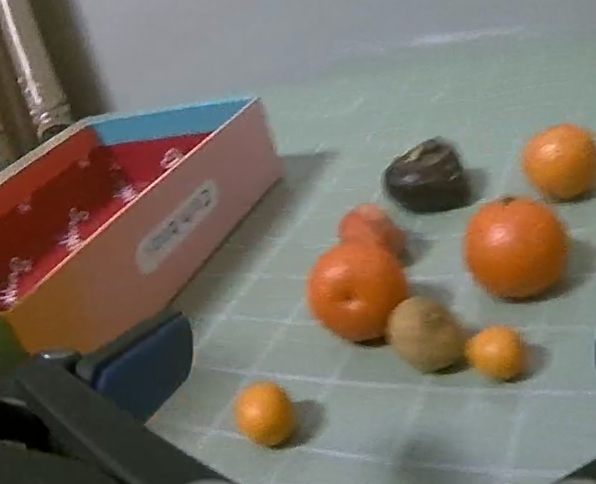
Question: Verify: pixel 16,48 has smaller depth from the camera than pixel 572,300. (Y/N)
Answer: N

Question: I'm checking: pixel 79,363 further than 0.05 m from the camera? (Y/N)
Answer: Y

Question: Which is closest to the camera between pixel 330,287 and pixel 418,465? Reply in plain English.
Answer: That would be pixel 418,465.

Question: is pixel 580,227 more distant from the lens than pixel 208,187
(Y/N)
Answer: N

